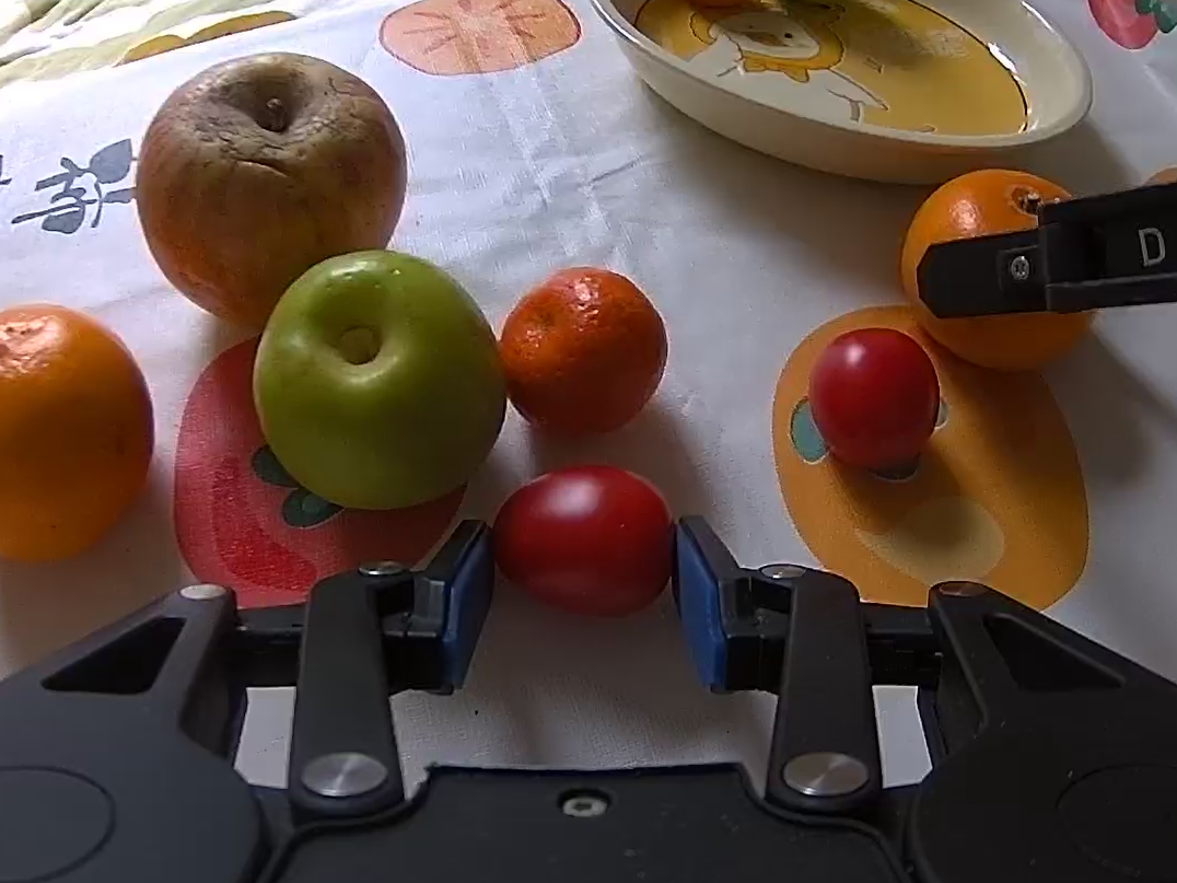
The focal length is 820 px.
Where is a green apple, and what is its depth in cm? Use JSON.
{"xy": [376, 373], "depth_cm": 14.8}
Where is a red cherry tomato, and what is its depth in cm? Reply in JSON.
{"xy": [583, 536], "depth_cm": 14.0}
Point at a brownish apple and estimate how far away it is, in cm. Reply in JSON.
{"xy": [272, 161], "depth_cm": 17.0}
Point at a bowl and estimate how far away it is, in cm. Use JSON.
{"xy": [905, 88], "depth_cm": 28.9}
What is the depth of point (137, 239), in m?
0.234
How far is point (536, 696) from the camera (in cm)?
15.2
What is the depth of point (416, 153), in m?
0.260
